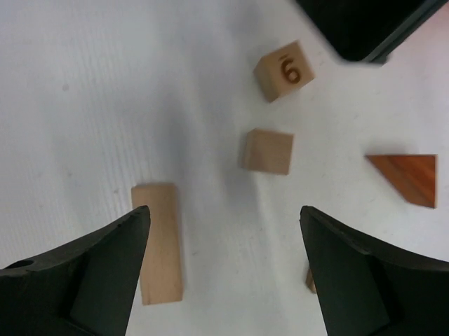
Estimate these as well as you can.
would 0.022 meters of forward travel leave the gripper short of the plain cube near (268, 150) yes
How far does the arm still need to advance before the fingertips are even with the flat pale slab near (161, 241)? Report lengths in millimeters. Still 9 millimeters.
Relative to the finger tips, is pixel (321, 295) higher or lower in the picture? In the picture, pixel (321, 295) appears lower than the finger tips.
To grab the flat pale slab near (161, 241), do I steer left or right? The answer is left.
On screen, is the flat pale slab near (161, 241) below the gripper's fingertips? Yes.
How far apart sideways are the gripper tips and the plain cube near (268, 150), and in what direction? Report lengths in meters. For the plain cube near (268, 150): 0.028 meters right.
